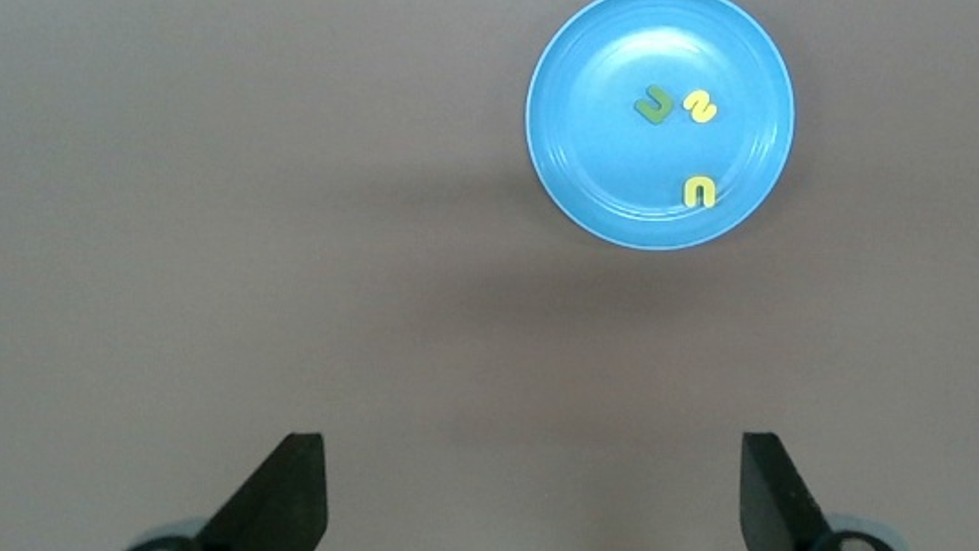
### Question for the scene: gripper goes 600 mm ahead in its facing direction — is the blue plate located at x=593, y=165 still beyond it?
no

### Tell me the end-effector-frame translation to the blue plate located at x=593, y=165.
right 20 mm, up 41 mm and forward 388 mm

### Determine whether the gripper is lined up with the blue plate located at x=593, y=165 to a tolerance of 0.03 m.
no

